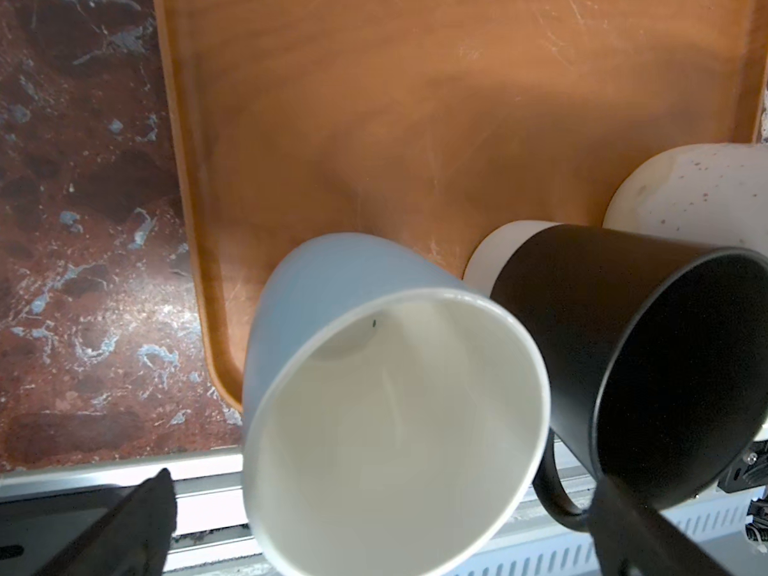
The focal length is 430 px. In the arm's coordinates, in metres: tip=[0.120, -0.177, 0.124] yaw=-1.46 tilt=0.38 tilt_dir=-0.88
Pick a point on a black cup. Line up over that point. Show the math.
Black cup: pixel (678, 419)
Spot straight below the gripper: (295, 308)
Gap right in the picture ≈ 0.140 m
Gap up in the picture ≈ -0.030 m
Picture right, in the arm's axes = (cos(yaw), sin(yaw)) = (cos(-1.46), sin(-1.46)) = (0.111, -0.994)
Picture up, in the arm's axes = (-sin(yaw), cos(yaw)) = (0.994, 0.111)
Move = gap right * picture right + gap up * picture up = 0.140 * (0.111, -0.994) + (-0.030) * (0.994, 0.111) = (-0.014, -0.142) m
Goal = tip + move = (0.120, -0.177) + (-0.014, -0.142) = (0.106, -0.319) m
Length of the move = sqrt((-0.014)^2 + (-0.142)^2) = 0.143 m
Lined up before the move (within 0.02 m)? 0.143 >= 0.02, so no
